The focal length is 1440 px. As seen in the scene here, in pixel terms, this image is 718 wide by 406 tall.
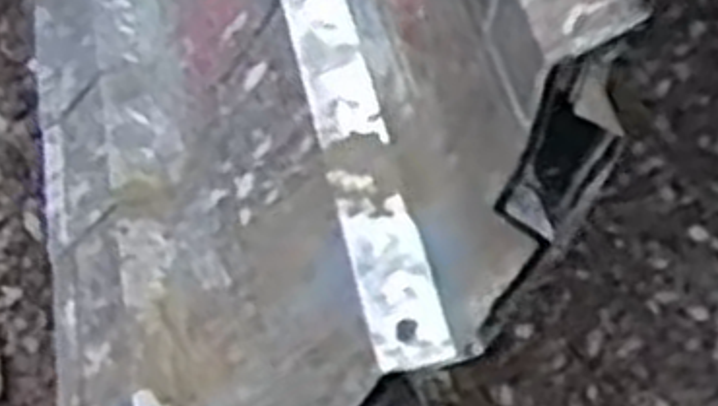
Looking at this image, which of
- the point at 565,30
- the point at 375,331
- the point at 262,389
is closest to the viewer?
the point at 565,30

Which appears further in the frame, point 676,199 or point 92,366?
point 676,199

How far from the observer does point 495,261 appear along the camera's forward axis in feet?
3.369

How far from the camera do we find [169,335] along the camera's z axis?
135.9 cm

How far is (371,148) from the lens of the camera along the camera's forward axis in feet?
3.901

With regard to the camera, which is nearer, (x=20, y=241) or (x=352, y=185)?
(x=352, y=185)

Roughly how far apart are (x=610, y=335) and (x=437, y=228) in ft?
2.301

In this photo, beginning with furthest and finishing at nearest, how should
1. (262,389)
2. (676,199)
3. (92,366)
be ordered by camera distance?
(676,199) > (92,366) > (262,389)

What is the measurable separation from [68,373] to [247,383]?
232 millimetres

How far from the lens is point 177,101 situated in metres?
1.515

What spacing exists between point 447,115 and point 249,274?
27.4cm

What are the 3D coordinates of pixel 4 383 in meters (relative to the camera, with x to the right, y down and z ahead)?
(-0.425, 0.217, 1.715)

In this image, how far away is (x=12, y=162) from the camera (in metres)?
1.838

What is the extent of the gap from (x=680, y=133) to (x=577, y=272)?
0.300m

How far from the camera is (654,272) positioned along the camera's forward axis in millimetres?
1797

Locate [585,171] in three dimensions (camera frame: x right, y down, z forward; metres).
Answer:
(0.166, -0.023, 1.079)

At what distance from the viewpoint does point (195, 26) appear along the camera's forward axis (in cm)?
149.9

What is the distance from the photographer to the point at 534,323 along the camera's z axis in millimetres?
1740

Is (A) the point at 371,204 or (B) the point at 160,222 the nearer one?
(A) the point at 371,204

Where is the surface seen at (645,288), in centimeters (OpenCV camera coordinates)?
(34.4, 10.2, 177.4)

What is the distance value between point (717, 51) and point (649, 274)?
380 millimetres

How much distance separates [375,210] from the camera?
1.141 metres

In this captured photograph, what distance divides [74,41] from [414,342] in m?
0.726
